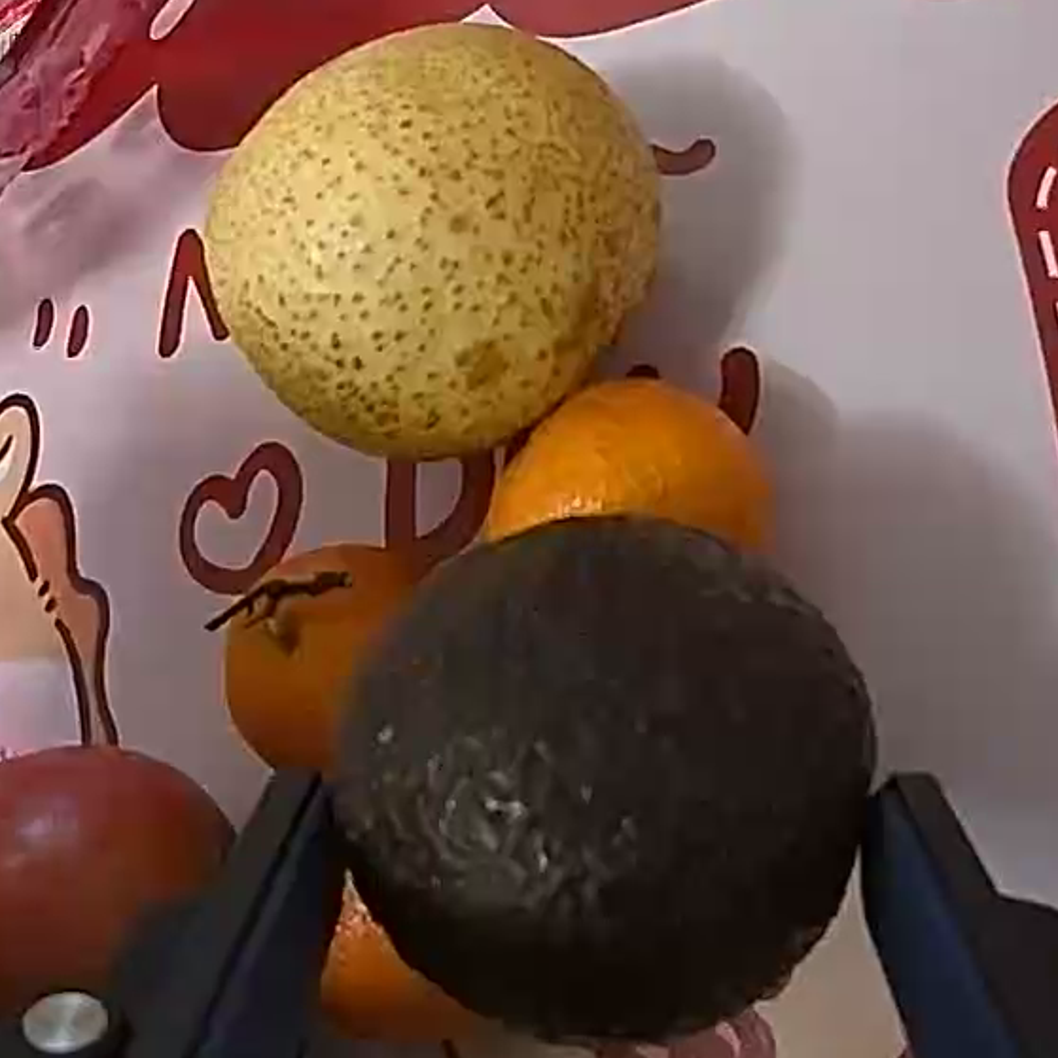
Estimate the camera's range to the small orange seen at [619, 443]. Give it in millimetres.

about 153 mm

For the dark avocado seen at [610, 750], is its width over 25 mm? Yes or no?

yes

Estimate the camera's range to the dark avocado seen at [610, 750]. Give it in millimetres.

about 101 mm

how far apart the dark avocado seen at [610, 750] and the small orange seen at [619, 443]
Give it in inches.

about 2.3 in

